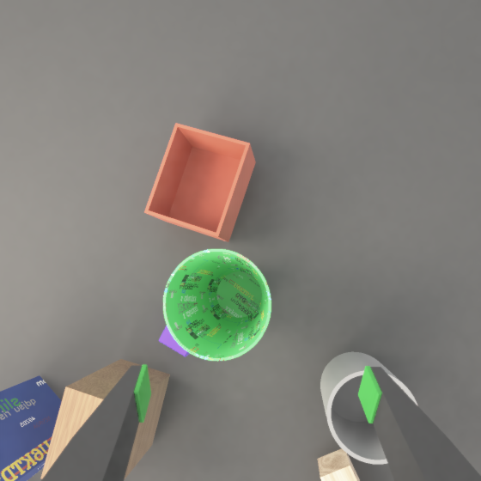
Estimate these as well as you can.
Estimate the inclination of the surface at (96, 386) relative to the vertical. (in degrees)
0
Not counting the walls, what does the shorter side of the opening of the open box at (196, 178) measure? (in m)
0.071
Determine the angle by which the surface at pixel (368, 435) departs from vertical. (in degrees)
1
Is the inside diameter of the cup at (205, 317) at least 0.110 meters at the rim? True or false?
false
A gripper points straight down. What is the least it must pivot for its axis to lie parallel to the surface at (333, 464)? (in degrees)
0
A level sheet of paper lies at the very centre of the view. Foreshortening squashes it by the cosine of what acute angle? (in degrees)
10
